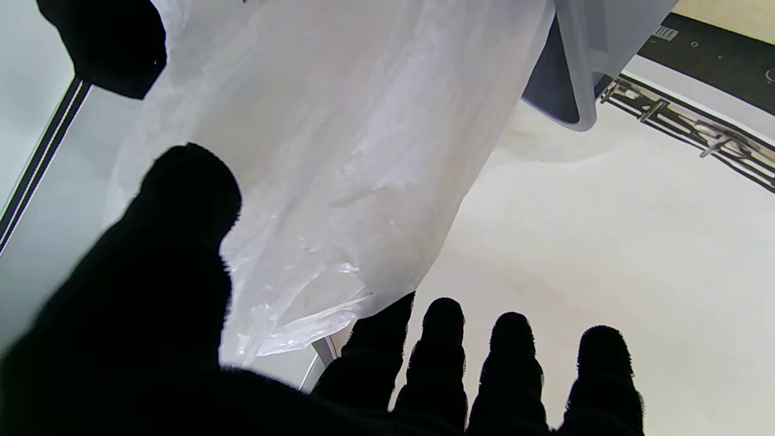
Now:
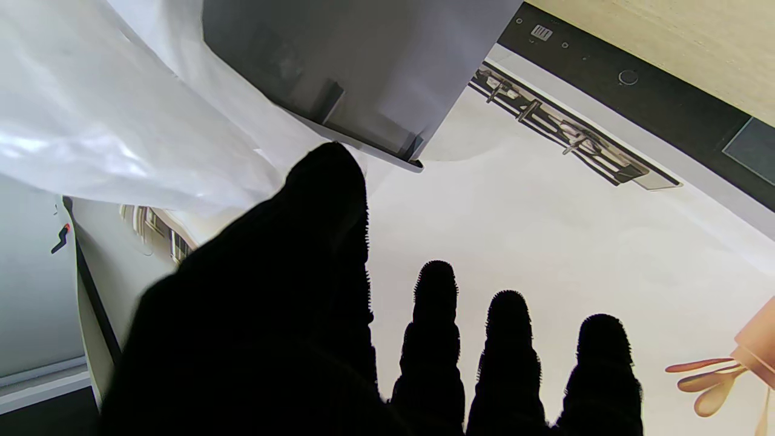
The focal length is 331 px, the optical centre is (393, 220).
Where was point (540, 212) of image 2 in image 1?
[675, 220]
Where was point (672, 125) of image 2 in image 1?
out of view
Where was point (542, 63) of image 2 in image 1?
[667, 62]
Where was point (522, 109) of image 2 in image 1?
[644, 109]
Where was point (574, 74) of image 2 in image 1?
[708, 72]
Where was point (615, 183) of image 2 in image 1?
[772, 189]
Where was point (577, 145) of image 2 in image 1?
[719, 147]
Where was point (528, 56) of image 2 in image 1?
[650, 56]
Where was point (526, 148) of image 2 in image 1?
[652, 150]
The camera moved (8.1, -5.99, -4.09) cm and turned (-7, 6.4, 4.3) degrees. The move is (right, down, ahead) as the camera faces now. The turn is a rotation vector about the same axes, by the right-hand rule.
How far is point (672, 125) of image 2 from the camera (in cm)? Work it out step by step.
Match in image 1: out of view, so can't triangulate
Depth by eye ≈ 41.7 cm
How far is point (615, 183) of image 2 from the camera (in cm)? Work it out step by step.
Match in image 1: (772, 189)
Lens distortion: too large to triangulate
Depth by eye ≈ 43.2 cm
